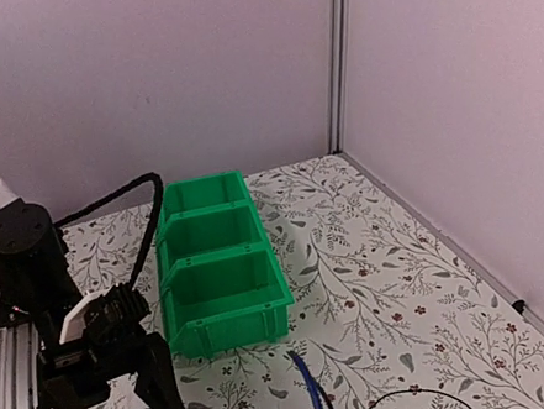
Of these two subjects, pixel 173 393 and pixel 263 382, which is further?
pixel 263 382

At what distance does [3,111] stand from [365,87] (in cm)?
76.6

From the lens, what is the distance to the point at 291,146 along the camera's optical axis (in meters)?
1.040

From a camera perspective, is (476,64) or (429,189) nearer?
(476,64)

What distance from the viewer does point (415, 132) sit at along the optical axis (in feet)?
2.508

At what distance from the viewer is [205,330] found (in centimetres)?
50.6

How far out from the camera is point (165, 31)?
0.782m

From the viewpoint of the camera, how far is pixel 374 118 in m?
0.883

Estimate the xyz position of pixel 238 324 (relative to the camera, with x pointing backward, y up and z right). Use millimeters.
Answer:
(-522, -152, -44)

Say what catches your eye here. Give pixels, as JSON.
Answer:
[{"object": "blue cable", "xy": [310, 387]}]

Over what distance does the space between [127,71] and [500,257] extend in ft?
2.558

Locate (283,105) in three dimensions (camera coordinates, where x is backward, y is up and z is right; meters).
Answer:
(-0.971, 0.231, 0.024)

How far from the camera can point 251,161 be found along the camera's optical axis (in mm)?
1013

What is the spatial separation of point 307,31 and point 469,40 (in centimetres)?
41.5

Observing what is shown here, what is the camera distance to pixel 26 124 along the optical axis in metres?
0.757

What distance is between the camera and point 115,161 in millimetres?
880

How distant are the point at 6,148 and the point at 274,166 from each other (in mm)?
633

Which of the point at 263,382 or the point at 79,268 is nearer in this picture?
the point at 263,382
